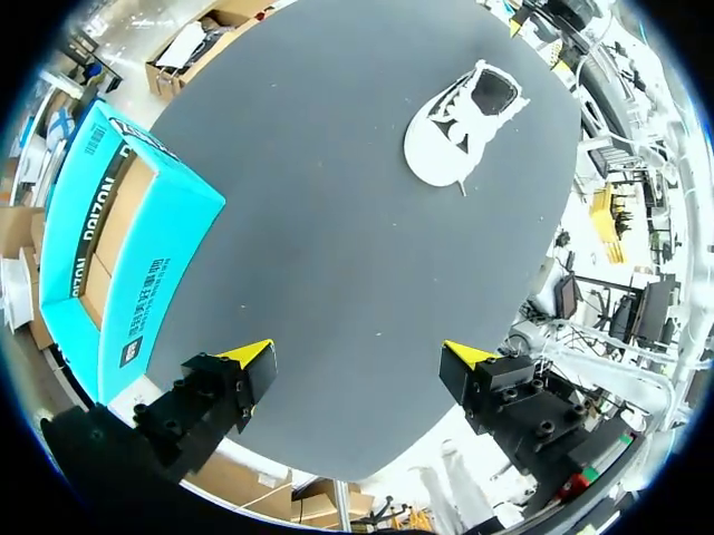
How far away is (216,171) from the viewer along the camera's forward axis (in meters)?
0.252

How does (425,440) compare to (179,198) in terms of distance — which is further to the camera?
(425,440)

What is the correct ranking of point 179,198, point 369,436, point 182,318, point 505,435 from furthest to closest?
point 369,436
point 182,318
point 179,198
point 505,435

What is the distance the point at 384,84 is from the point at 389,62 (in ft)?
0.171

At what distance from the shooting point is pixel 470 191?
0.304m

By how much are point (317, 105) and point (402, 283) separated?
0.872ft

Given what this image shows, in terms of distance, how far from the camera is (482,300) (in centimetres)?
32.4

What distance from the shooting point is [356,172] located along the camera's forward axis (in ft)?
0.916

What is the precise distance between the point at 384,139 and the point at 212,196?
22.5 centimetres

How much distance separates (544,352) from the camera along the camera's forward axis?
0.796 meters

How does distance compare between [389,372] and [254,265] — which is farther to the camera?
[389,372]

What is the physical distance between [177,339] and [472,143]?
48.4cm

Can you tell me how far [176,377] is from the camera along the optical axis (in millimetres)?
264

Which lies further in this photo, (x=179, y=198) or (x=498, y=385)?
(x=179, y=198)

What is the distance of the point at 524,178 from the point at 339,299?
36.8 centimetres

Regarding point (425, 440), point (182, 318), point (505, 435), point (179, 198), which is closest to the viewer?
point (505, 435)

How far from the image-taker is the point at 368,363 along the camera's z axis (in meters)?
0.306

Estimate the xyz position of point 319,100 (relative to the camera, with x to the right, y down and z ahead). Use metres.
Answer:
(-0.054, -0.217, 0.262)

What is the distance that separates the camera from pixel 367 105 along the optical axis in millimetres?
272

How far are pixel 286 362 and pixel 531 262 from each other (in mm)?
427

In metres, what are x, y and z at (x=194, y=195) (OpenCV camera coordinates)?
(-0.162, -0.065, 0.185)

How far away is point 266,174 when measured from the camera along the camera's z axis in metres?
0.263

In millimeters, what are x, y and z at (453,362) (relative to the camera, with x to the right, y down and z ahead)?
(42, 45, 92)
